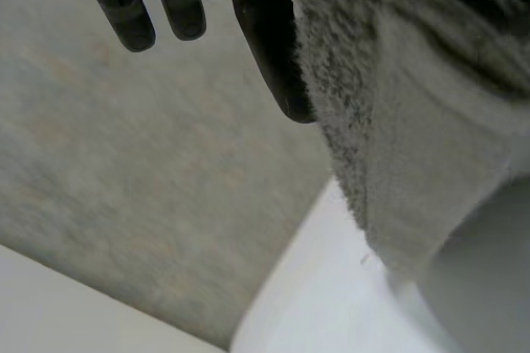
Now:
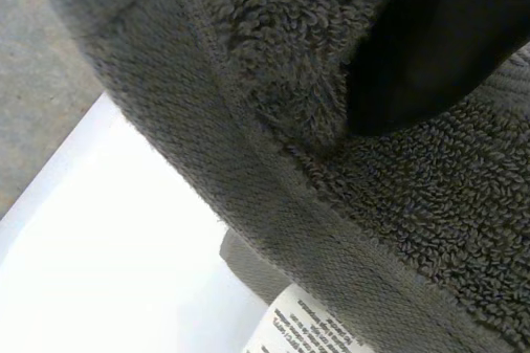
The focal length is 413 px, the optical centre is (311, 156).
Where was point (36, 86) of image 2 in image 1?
[264, 219]
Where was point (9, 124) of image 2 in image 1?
[249, 248]
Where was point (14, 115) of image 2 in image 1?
[251, 241]
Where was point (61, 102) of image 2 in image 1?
[279, 228]
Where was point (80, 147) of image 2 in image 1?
[299, 265]
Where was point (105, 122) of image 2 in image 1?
[316, 246]
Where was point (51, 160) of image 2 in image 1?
[275, 273]
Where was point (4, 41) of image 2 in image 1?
[246, 192]
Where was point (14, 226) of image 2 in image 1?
[258, 324]
